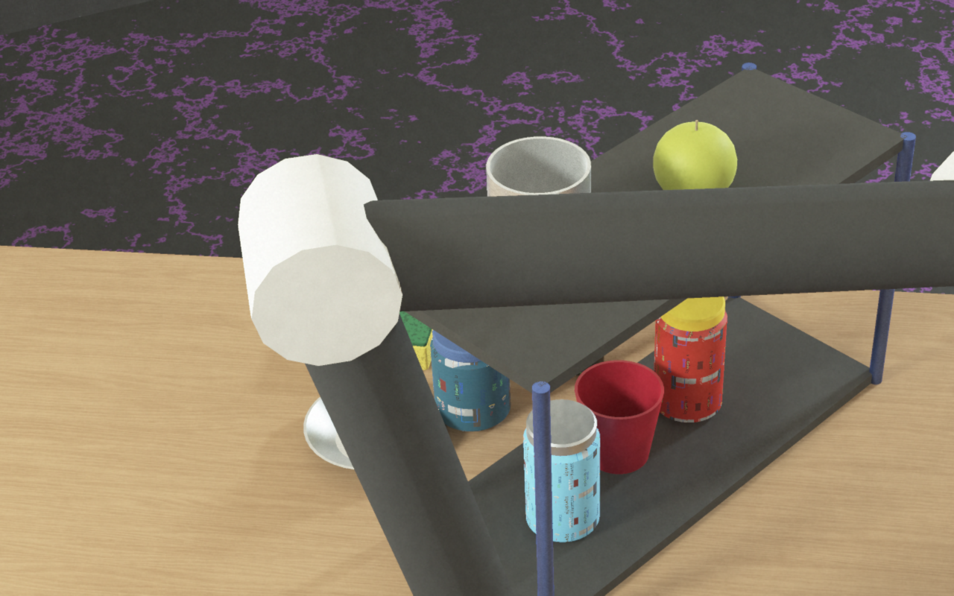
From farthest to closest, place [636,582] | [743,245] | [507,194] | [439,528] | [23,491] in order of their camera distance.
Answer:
[23,491]
[636,582]
[507,194]
[439,528]
[743,245]

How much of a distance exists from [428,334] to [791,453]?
1.359ft

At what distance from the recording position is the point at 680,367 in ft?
5.743

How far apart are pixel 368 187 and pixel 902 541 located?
0.799m

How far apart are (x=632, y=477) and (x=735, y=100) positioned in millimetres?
397

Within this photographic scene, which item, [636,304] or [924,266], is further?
[636,304]

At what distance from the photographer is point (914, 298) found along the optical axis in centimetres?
197.1

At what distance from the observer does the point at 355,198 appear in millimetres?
1090

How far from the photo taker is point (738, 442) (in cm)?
177.7

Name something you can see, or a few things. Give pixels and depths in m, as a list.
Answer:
- jar (568, 470): 1.609 m

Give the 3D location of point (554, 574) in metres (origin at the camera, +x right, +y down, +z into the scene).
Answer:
(0.075, 0.265, 1.643)

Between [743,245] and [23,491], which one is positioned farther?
[23,491]

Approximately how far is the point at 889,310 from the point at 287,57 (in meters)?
2.450

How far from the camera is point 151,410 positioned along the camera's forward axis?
6.147ft

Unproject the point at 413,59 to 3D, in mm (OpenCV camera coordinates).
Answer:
(-148, -554, 3980)

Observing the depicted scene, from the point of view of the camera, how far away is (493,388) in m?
1.789

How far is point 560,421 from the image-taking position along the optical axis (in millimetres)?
1619

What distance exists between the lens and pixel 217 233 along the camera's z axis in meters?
3.467
